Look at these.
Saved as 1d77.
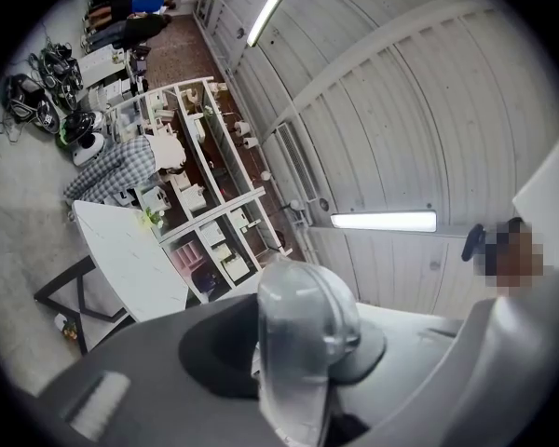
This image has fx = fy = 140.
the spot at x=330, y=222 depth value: 7.9 feet.
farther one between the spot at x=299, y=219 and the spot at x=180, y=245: The spot at x=299, y=219.
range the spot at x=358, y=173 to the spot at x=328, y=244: 5.4 feet.
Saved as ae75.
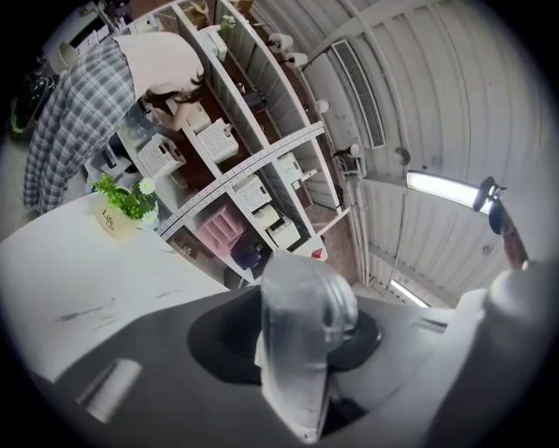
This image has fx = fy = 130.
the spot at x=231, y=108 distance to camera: 3.0 feet.
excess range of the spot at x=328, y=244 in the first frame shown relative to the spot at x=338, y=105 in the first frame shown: 4.8 feet.
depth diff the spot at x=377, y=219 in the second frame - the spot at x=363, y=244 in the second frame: -1.3 feet.
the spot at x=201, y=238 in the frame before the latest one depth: 5.0 feet.
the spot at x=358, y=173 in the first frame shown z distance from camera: 5.2 feet.
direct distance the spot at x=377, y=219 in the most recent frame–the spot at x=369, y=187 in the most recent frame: 2.3 feet.
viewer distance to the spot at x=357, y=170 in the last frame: 5.3 feet.
